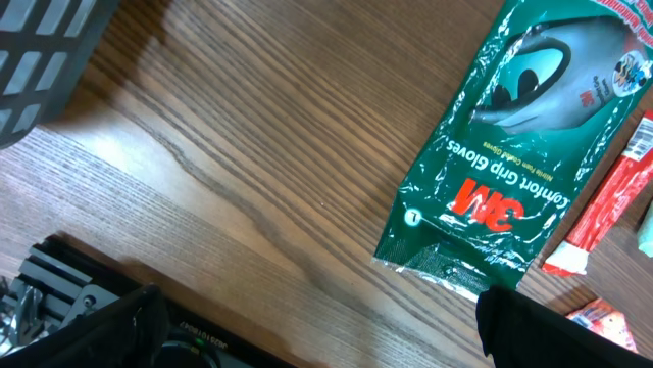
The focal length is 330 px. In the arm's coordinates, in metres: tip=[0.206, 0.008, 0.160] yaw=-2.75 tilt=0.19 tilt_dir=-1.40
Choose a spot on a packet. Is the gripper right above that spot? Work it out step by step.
Packet: at (629, 177)
Spot straight below the gripper: (316, 168)
Offset right in the picture ~ 0.257 m
Offset up in the picture ~ -0.004 m
Picture right, in the arm's axes = (cos(yaw), sin(yaw)) = (cos(-2.75), sin(-2.75)) = (-0.924, -0.382)
Picture up, in the arm's axes = (-sin(yaw), cos(yaw)) = (0.382, -0.924)
Move = offset right * picture right + offset up * picture up = 0.257 * (-0.924, -0.382) + (-0.004) * (0.382, -0.924) = (-0.239, -0.094) m
New position = tip + move = (0.206, 0.008) + (-0.239, -0.094) = (-0.033, -0.086) m
Length of the move = sqrt((-0.239)**2 + (-0.094)**2) = 0.257 m
Lined up (within 0.02 m)? 0.257 >= 0.02, so no
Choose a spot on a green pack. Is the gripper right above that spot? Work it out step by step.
Green pack: at (549, 93)
Spot straight below the gripper: (316, 168)
Offset right in the picture ~ 0.169 m
Offset up in the picture ~ 0.061 m
Picture right, in the arm's axes = (cos(yaw), sin(yaw)) = (cos(-2.75), sin(-2.75)) = (-0.924, -0.382)
Picture up, in the arm's axes = (-sin(yaw), cos(yaw)) = (0.382, -0.924)
Move = offset right * picture right + offset up * picture up = 0.169 * (-0.924, -0.382) + 0.061 * (0.382, -0.924) = (-0.133, -0.121) m
New position = tip + move = (0.206, 0.008) + (-0.133, -0.121) = (0.073, -0.113) m
Length of the move = sqrt((-0.133)**2 + (-0.121)**2) = 0.180 m
Lined up (within 0.02 m)? 0.180 >= 0.02, so no
